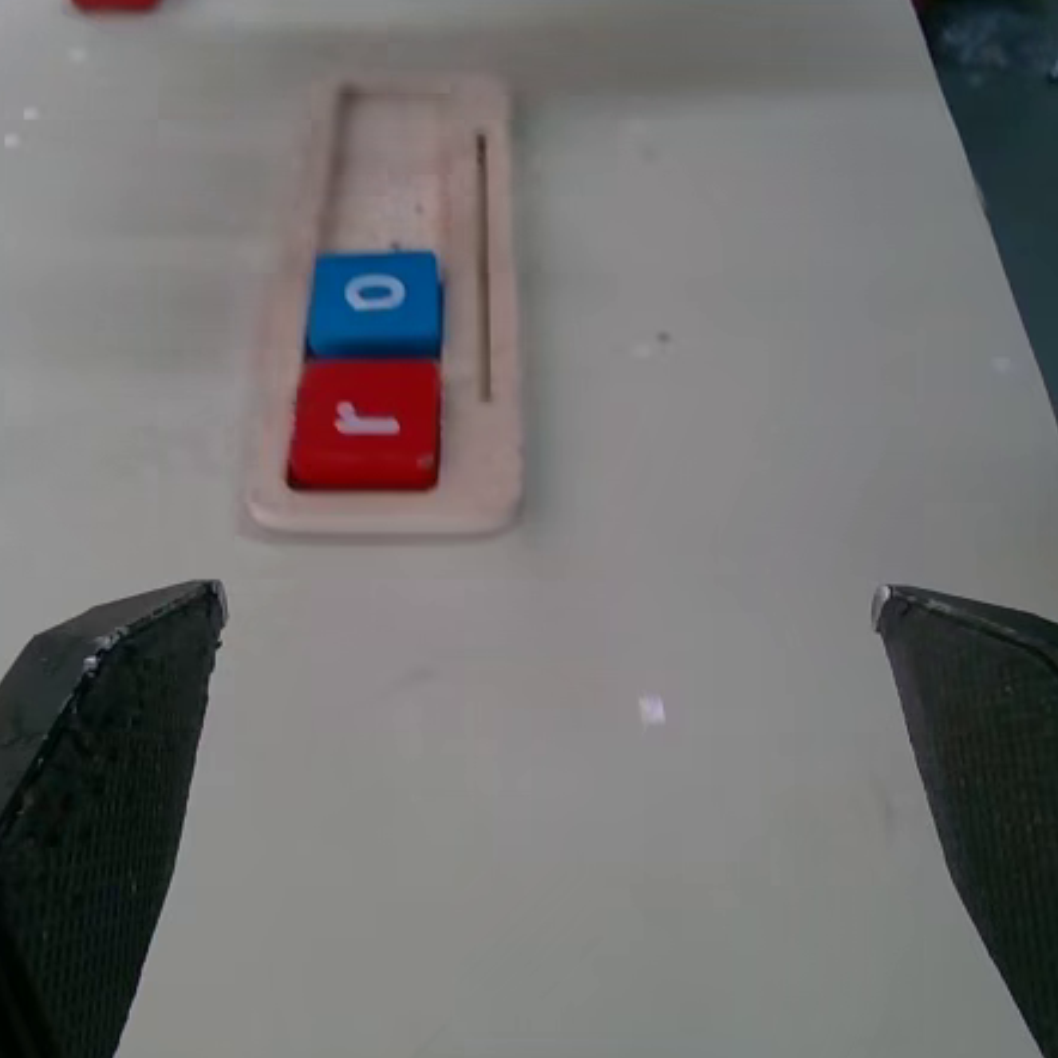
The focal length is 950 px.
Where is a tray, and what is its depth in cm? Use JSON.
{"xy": [408, 159], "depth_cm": 25.9}
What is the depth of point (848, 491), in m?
0.202
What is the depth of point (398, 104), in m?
0.274
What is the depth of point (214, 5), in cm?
31.3
